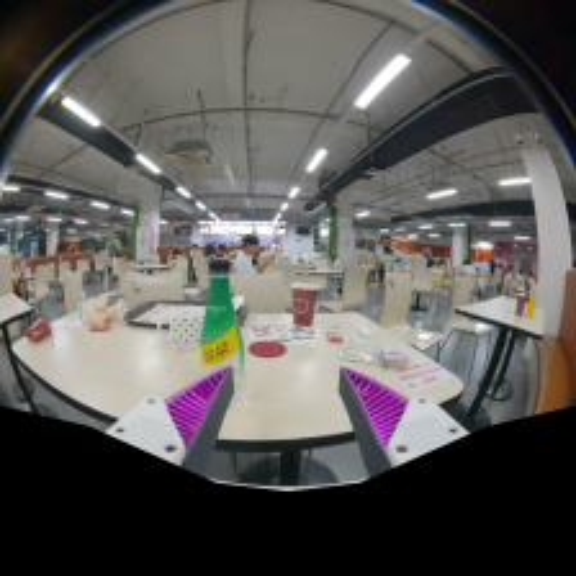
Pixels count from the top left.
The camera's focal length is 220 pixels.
Comparing the green bottle @ column 222, row 315 and the red cup @ column 304, row 307, the more distant object is the red cup.
Comparing pixel column 189, row 122 and pixel column 402, row 302, the more distant object is pixel column 189, row 122.
Comparing pixel column 312, row 312 and pixel column 132, row 232, the more distant object is pixel column 132, row 232.
Comparing pixel column 345, row 273 and pixel column 199, row 183, the more distant object is pixel column 199, row 183.
